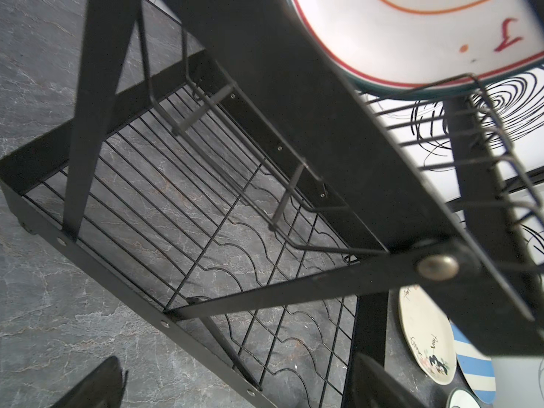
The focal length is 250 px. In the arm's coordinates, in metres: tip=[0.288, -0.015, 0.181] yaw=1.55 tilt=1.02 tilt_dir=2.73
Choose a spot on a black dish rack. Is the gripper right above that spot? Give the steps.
Black dish rack: at (225, 188)
Spot straight below the gripper: (135, 358)
Error right in the picture: about 0.088 m
Error up in the picture: about 0.198 m
Picture right, in the arm's axes = (cos(yaw), sin(yaw)) = (cos(1.55), sin(1.55)) = (0.021, 1.000)
Picture up, in the arm's axes = (-sin(yaw), cos(yaw)) = (-1.000, 0.021)
Move = error right * picture right + error up * picture up = 0.088 * (0.021, 1.000) + 0.198 * (-1.000, 0.021) = (-0.196, 0.092) m
Goal = tip + move = (0.288, -0.015) + (-0.196, 0.092) = (0.092, 0.077) m
Length of the move = sqrt((-0.196)^2 + 0.092^2) = 0.217 m
Lined up (within 0.02 m)? 0.217 >= 0.02, so no
